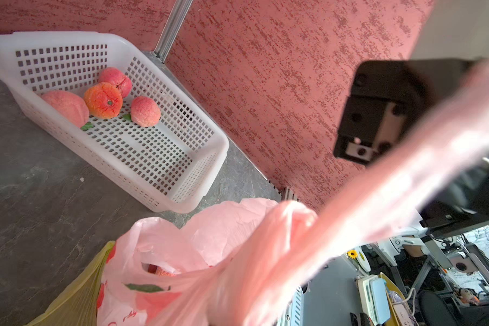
Operator: Tell me the along-axis distance from the gripper's tips to the white basket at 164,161.
Robot: 33.3 cm
Operator: The reddish peach at 68,103 — left of the gripper or not?
Robot: yes
Operator: How much does the wrist need to advance for the fingertips to be even with the reddish peach at 68,103?
Robot: 24.3 cm
Operator: on the wrist cam picture how far up or down is the reddish peach at 68,103 from where the fingers aim
Robot: 3.3 cm up
Operator: right of the claw: the white basket?
Robot: no
